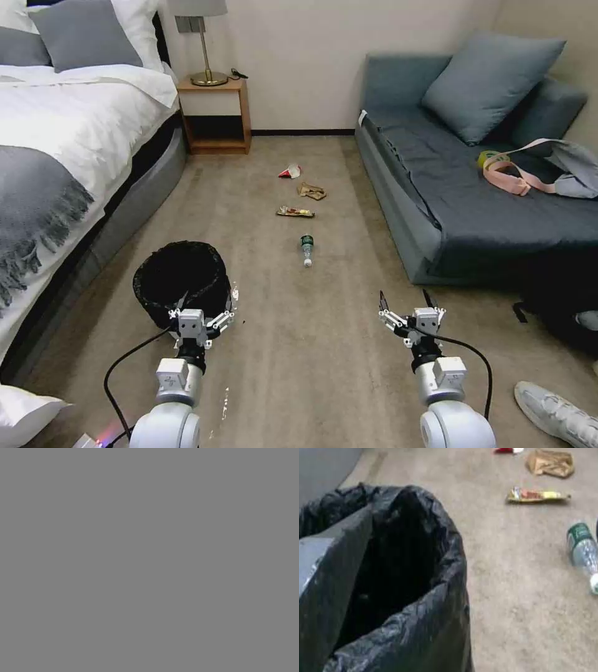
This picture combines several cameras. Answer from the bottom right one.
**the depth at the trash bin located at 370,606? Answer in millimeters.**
464

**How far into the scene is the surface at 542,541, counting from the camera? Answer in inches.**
31.1

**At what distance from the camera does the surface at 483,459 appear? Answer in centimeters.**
123.3

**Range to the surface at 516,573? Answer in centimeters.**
71.0

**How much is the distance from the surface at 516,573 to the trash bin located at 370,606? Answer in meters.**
0.377

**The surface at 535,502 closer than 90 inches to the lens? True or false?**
True

